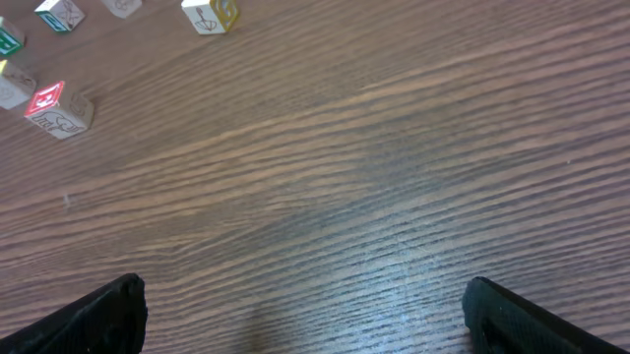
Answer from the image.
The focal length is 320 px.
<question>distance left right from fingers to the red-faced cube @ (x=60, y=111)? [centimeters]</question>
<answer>Close to 19.5 cm left.</answer>
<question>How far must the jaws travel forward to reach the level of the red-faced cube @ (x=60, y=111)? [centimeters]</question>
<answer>Roughly 16.9 cm ahead of the tips.</answer>
